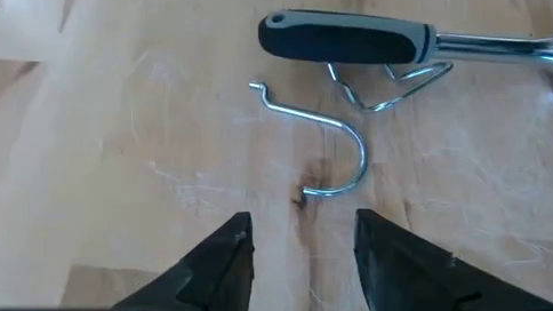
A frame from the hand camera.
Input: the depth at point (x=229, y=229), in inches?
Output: 3.6
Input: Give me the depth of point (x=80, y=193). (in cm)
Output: 16.1
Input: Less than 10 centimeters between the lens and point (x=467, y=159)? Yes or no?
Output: no
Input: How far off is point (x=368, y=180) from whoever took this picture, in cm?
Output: 16.8
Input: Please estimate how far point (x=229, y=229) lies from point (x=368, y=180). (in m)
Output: 0.094
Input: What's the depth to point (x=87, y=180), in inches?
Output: 6.4
